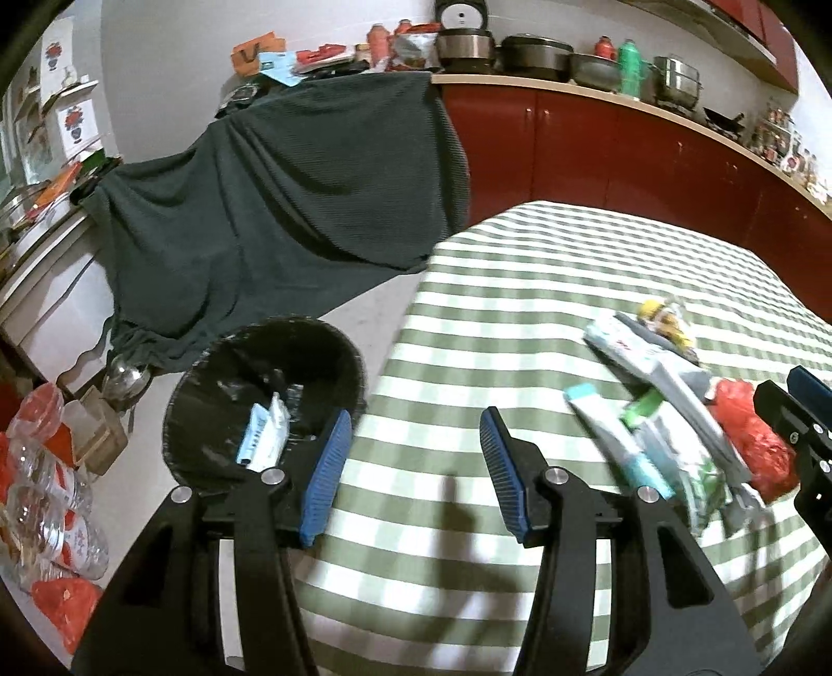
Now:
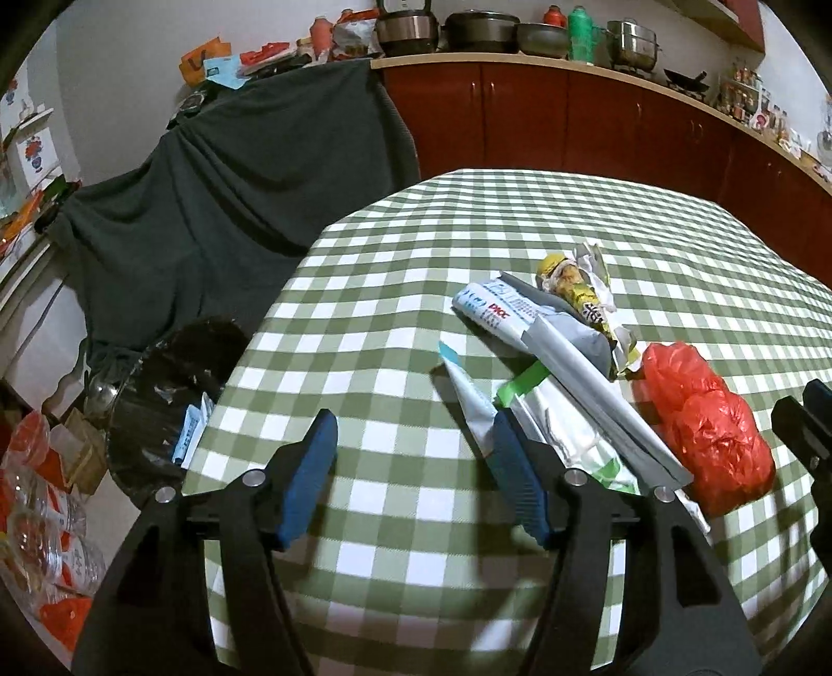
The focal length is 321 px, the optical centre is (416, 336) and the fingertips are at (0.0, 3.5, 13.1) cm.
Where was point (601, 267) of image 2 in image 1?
[686, 314]
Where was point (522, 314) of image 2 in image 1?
[640, 350]
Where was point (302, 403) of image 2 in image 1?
[470, 416]
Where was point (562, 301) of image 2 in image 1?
[667, 342]
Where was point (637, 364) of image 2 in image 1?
[712, 393]
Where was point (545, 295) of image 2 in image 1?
[652, 335]
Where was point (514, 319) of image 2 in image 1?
[635, 353]
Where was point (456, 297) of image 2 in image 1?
[586, 330]
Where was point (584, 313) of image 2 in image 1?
[686, 353]
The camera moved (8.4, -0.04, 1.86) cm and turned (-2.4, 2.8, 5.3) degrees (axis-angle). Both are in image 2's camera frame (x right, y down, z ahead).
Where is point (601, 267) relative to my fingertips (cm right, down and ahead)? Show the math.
Match in image 1: (686, 314)
Lens distortion: too large to triangulate
Depth: about 17.6 cm
Right of the camera: about 11.7 cm
Down from the camera: about -4.4 cm
Offset = (right, down, depth) - fingertips = (11.7, -4.4, 17.6) - (0.0, 3.5, 13.1) = (11.7, -7.9, 4.5) cm
Between the fingers? no
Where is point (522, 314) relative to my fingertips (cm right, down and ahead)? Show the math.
Match in image 1: (640, 350)
Lens distortion: too large to triangulate
Depth: about 16.3 cm
Right of the camera: about 5.6 cm
Down from the camera: about -1.1 cm
Offset = (right, down, depth) - fingertips = (5.6, -1.1, 16.3) - (0.0, 3.5, 13.1) = (5.6, -4.6, 3.2) cm
Between the fingers? no
